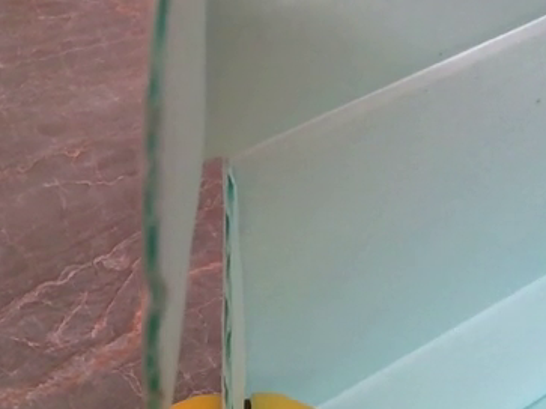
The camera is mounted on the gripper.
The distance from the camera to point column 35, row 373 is 0.191 m.
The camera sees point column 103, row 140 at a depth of 0.275 m.
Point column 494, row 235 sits 0.135 m from the camera.
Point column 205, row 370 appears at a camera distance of 0.195 m.
